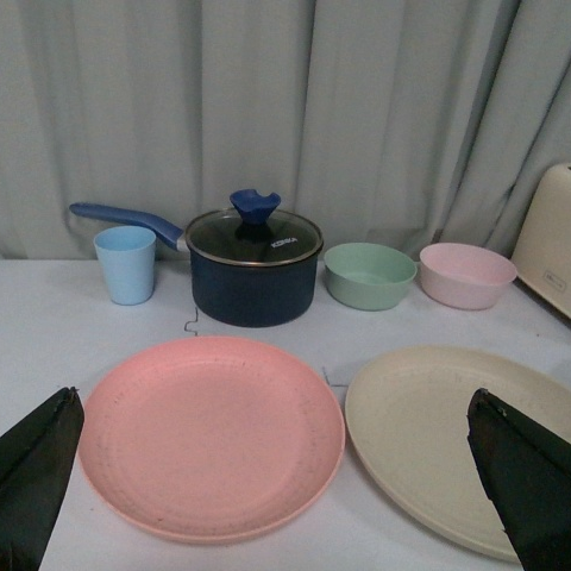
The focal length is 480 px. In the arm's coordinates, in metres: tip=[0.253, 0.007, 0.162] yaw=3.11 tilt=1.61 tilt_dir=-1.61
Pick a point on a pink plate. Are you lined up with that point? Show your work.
Pink plate: pixel (214, 434)
Going straight down, the gripper lands: below the image
Offset right in the image ≈ -0.009 m
Offset up in the image ≈ 0.239 m
Image right, in the arm's axes = (cos(yaw), sin(yaw)) = (cos(3.11), sin(3.11)) = (-1.000, 0.032)
Image up, in the arm's axes = (-sin(yaw), cos(yaw)) = (-0.032, -1.000)
Move = offset right * image right + offset up * image up = -0.009 * (-1.000, 0.032) + 0.239 * (-0.032, -1.000) = (0.001, -0.239) m
Target = tip + move = (0.253, 0.007) + (0.001, -0.239) = (0.254, -0.232) m
Distance to move = sqrt(0.001^2 + (-0.239)^2) = 0.239 m
Lined up (within 0.02 m)? 0.239 >= 0.02, so no
